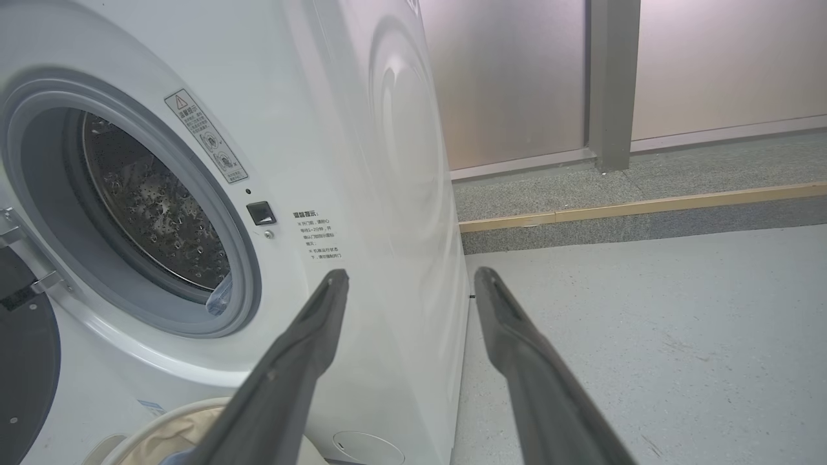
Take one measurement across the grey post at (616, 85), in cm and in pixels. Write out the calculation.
Real span: about 12.4 cm
Edges: (590, 84), (634, 86)
Span in pixels = sqrt((634 - 590)^2 + (86 - 84)^2) = 44 px
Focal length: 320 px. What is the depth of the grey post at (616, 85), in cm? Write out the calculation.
Distance from the camera = focal length * real span / span in pixels = 320 * 12.4 / 44 = 90.2 cm
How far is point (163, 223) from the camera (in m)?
0.492
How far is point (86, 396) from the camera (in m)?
0.538
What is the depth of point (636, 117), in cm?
103.1
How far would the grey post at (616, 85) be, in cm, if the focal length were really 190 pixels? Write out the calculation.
Distance from the camera = focal length * real span / span in pixels = 190 * 12.4 / 44 = 53.5 cm
